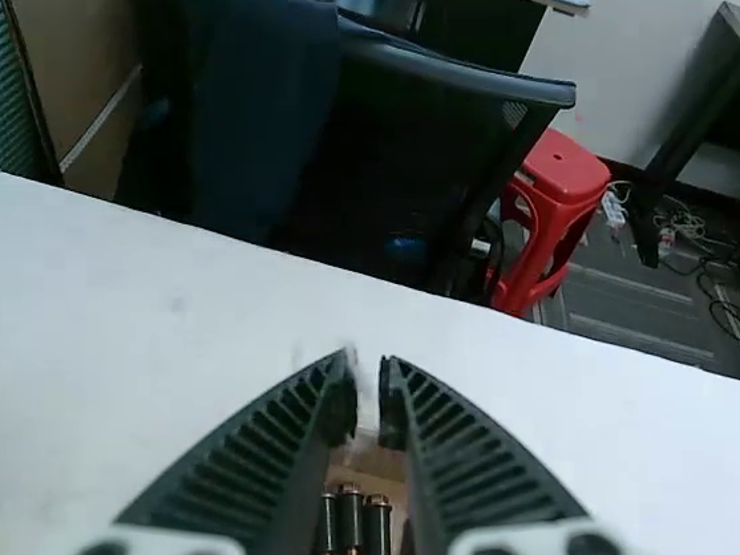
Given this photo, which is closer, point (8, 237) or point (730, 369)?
point (8, 237)

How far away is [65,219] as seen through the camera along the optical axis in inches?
20.88

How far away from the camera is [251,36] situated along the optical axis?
619mm

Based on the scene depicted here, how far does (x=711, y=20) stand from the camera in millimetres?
1819

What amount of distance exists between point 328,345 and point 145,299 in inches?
5.95

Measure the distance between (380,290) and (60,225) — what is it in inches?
11.05

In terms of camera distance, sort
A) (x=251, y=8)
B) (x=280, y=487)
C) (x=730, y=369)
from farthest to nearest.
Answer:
(x=730, y=369), (x=251, y=8), (x=280, y=487)

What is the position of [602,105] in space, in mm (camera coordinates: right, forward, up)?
(817, 2071, 605)

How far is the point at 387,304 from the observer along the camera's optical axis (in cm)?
54.2

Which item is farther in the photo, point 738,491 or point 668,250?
point 668,250

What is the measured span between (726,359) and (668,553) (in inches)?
59.21

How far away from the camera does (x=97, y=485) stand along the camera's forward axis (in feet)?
1.287

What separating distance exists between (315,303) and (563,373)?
234 mm

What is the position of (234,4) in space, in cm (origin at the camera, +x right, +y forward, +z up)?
(-13.3, 59.6, 27.0)

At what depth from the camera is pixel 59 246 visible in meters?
0.510

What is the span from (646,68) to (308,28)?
1.720 metres

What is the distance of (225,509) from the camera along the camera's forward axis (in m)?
0.088

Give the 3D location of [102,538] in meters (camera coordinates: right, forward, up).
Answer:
(-0.034, 0.078, -0.033)

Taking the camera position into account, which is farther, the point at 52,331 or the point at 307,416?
the point at 52,331

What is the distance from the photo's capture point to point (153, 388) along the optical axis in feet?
1.449

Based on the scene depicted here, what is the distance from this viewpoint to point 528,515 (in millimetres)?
84

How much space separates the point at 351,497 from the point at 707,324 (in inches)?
68.80

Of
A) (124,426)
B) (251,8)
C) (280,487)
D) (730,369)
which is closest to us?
(280,487)
